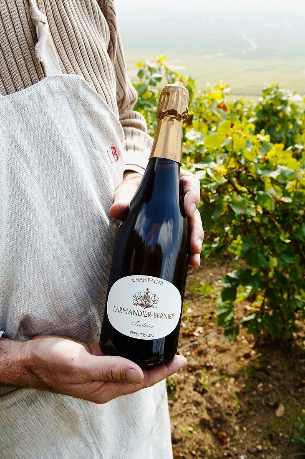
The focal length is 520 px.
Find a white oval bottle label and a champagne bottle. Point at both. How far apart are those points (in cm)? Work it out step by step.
White oval bottle label: at (143, 306), depth ≈ 52.8 cm
Champagne bottle: at (152, 249), depth ≈ 58.5 cm
Offset across the image ≈ 5.6 cm
Depth offset = 58.5 − 52.8 = 5.7 cm
Total distance = √(offset across the image² + depth offset²) = √(5.6² + 5.7²) = 8.0 cm
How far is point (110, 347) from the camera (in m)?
0.552
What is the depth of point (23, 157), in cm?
51.2
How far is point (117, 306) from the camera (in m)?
0.536
